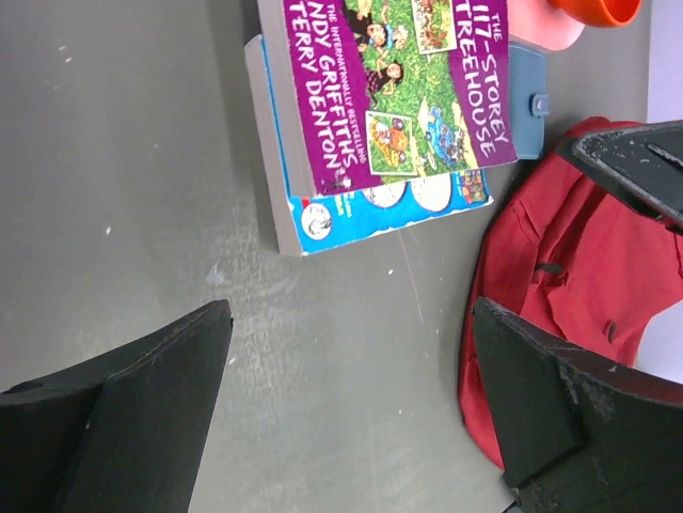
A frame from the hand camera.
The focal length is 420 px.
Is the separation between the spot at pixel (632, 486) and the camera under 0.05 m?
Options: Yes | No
No
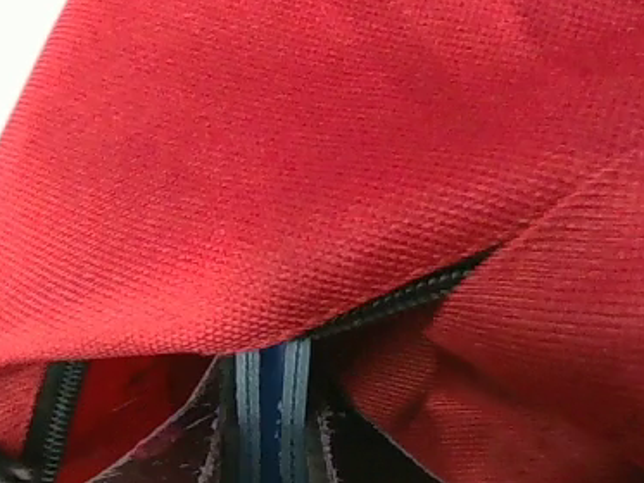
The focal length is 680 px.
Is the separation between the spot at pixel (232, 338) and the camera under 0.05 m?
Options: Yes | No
No
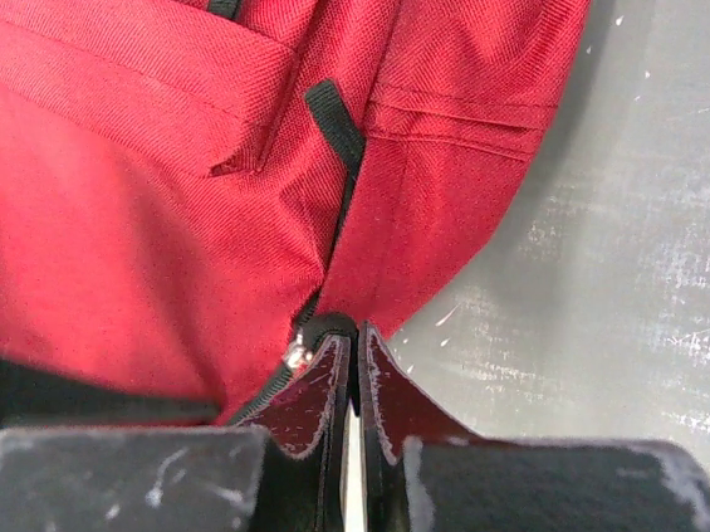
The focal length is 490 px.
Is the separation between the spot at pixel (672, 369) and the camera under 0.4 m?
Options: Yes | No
Yes
